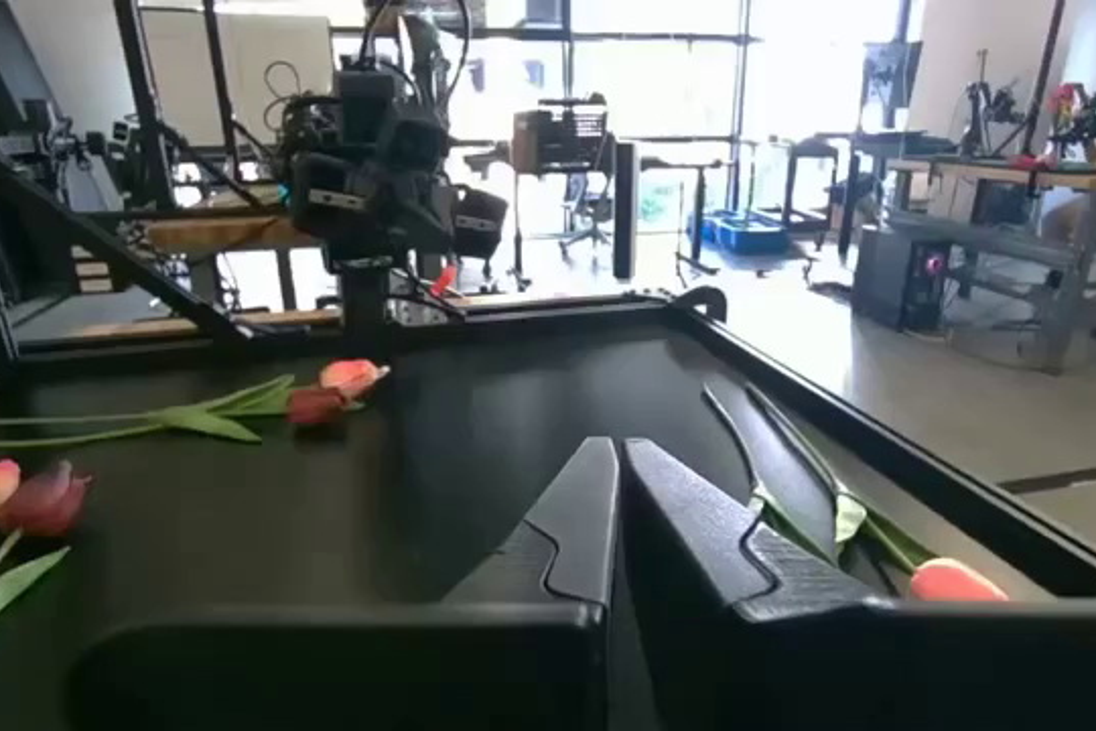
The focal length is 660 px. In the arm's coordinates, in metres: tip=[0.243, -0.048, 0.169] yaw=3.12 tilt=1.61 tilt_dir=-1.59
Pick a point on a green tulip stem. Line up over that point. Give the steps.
Green tulip stem: at (17, 535)
Spot straight below the gripper: below the image
Error right in the image ≈ -0.331 m
Error up in the image ≈ 0.232 m
Image right, in the arm's axes = (cos(yaw), sin(yaw)) = (cos(3.12), sin(3.12)) = (-1.000, 0.022)
Image up, in the arm's axes = (-sin(yaw), cos(yaw)) = (-0.022, -1.000)
Move = error right × image right + error up × image up = -0.331 × (-1.000, 0.022) + 0.232 × (-0.022, -1.000) = (0.326, -0.239) m
Target = tip + move = (0.243, -0.048) + (0.326, -0.239) = (0.569, -0.287) m
Length of the move = √(0.326² + (-0.239)²) = 0.404 m
Lined up before the move (within 0.02 m)? 0.404 ≥ 0.02, so no
